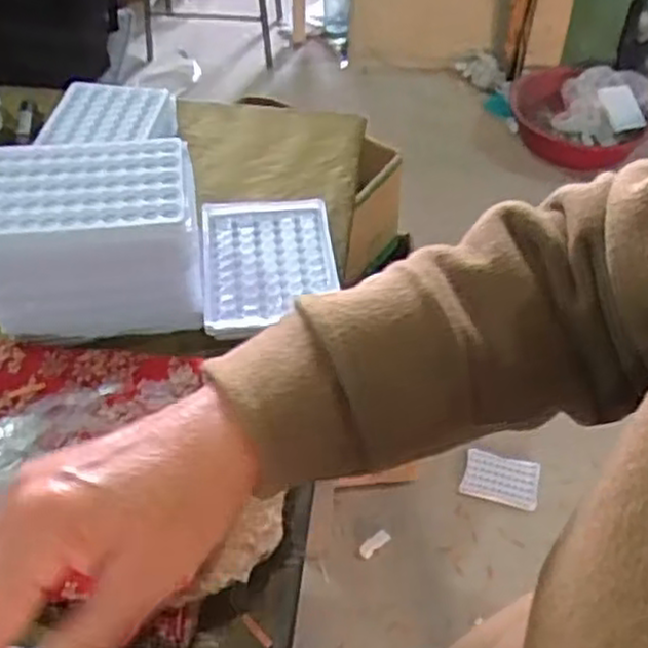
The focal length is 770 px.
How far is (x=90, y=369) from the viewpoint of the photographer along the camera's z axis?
0.482 m

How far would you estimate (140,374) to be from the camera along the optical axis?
0.477 meters

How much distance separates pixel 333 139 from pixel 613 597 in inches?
20.17

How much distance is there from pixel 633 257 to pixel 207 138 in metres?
0.448

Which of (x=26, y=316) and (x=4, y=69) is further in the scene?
(x=4, y=69)

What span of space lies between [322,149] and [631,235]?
15.26 inches

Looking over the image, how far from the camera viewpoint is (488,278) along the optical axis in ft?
1.094

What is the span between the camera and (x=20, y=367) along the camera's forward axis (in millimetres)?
474

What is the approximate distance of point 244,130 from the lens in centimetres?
68.5

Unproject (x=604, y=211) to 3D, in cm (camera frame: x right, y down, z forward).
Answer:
(12.3, -4.9, 33.3)

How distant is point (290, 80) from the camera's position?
2130 mm

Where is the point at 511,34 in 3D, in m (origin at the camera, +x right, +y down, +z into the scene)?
(0.473, -0.729, 1.941)

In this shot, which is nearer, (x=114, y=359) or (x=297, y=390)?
(x=297, y=390)

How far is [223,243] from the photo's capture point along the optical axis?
56.7 cm

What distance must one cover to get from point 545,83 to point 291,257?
1566 millimetres

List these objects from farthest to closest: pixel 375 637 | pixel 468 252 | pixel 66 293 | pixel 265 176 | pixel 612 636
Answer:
pixel 375 637 > pixel 265 176 > pixel 66 293 > pixel 468 252 > pixel 612 636

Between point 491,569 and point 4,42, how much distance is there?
0.950m

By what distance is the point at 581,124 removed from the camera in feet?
6.026

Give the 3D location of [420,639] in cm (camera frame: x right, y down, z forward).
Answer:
(13.6, 44.6, 106.8)

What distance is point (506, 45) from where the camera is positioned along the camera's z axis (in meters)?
1.974

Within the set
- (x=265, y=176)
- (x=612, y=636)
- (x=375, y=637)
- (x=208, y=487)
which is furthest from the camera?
(x=375, y=637)

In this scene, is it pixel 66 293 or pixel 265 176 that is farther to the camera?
pixel 265 176

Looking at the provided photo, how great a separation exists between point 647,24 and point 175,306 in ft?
5.527
